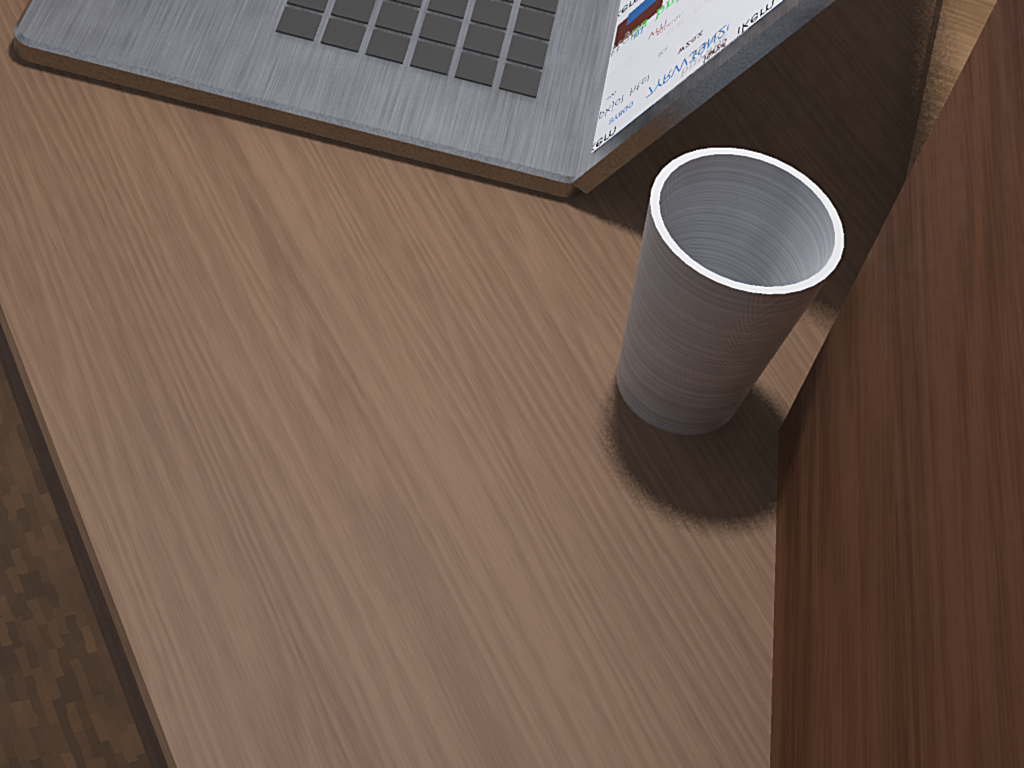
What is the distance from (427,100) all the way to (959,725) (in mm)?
391

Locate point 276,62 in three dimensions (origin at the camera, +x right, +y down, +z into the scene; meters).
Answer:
(-0.096, -0.131, 0.718)

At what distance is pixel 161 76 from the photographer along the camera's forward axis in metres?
0.702

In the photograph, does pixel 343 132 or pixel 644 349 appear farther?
pixel 343 132

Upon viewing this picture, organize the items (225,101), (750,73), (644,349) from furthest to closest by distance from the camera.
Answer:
(750,73) > (225,101) > (644,349)

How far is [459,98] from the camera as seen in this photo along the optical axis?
0.725 m

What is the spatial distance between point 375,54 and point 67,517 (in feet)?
0.804

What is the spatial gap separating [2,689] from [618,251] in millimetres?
970

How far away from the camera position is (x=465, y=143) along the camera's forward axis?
709 millimetres

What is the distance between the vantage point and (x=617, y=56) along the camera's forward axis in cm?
74.0

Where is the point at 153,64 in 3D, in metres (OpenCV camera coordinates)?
(-0.143, -0.127, 0.704)

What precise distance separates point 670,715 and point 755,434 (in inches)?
5.02

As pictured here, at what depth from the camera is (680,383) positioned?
625 millimetres

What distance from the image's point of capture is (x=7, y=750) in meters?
1.459

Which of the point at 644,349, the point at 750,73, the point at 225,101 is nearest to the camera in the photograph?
the point at 644,349

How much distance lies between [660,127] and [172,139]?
192mm

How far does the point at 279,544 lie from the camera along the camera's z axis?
1.932 ft

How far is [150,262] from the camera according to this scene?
65.5 cm

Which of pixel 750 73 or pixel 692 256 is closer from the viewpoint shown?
pixel 692 256

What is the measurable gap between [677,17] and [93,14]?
0.774 ft

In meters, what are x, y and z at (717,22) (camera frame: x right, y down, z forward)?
(0.078, -0.138, 0.674)

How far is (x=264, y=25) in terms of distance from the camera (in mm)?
731

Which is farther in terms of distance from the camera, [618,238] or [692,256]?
[618,238]
